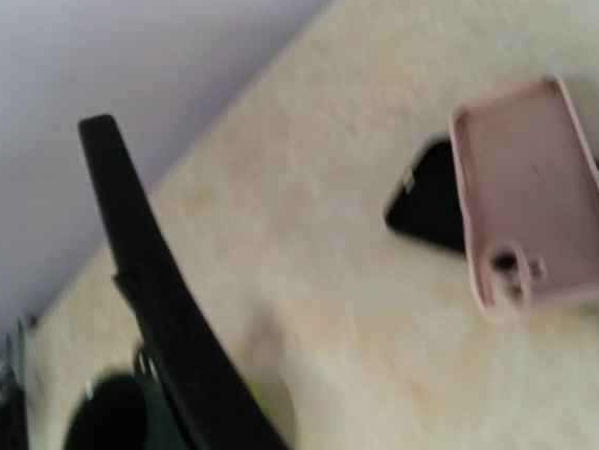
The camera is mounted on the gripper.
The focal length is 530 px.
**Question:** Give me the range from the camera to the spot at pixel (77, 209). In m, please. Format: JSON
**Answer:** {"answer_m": 0.617}

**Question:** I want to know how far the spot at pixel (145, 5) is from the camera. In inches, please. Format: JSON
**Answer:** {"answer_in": 21.0}

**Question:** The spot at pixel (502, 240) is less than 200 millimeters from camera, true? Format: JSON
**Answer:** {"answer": false}

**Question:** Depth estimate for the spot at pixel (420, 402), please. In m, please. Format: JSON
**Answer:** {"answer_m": 0.274}

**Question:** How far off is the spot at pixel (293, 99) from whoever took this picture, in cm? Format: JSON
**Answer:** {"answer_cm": 51.2}

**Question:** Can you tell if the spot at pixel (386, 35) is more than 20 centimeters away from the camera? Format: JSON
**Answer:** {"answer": true}

